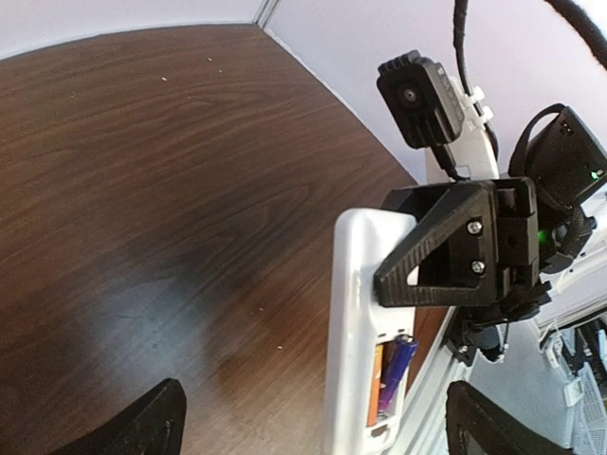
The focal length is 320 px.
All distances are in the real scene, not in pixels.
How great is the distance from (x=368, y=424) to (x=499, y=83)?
0.589 m

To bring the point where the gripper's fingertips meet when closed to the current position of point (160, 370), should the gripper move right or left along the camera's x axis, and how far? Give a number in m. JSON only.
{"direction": "left", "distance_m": 0.128}

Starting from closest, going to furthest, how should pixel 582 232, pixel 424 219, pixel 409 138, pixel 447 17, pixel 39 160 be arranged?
1. pixel 424 219
2. pixel 409 138
3. pixel 582 232
4. pixel 39 160
5. pixel 447 17

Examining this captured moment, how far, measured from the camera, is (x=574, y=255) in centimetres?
21.7

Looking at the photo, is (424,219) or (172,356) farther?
(172,356)

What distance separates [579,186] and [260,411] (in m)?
0.316

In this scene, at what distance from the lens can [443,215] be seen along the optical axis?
14.0 centimetres

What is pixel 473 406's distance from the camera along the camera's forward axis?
0.242 feet

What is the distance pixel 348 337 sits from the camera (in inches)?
5.14

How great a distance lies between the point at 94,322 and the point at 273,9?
2.533 ft

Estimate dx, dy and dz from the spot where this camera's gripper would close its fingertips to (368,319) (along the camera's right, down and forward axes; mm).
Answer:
(23, -18, 39)

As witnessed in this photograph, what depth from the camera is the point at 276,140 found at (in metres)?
0.448

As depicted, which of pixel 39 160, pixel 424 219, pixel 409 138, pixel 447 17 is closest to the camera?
pixel 424 219

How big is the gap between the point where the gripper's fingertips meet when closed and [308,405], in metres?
0.218

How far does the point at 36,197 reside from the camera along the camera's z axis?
235mm

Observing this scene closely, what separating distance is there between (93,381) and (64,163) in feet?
0.738

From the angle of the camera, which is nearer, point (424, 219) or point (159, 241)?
point (424, 219)

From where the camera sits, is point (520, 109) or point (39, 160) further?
point (520, 109)

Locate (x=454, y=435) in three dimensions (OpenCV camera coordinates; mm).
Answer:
(46, 64, 82)

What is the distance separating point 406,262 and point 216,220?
25.0 centimetres

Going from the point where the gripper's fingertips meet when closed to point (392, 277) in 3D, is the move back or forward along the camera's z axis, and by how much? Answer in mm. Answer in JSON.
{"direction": "forward", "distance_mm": 33}

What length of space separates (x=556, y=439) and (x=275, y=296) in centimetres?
68.7

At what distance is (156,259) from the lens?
0.278 m

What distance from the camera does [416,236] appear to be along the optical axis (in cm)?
13.7

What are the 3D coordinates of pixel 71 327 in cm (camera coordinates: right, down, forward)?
(-20.0, 7.5, 20.8)

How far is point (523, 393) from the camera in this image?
45.7 centimetres

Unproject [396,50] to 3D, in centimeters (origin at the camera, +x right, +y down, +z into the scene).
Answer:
(17.1, -37.4, 55.1)
